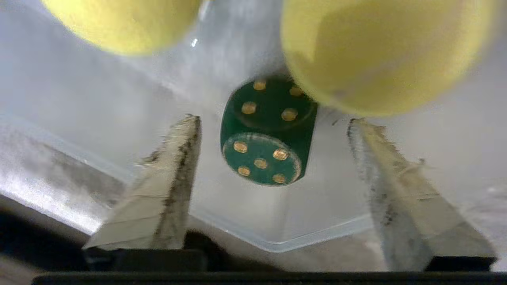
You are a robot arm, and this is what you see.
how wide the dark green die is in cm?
approx. 5.3 cm
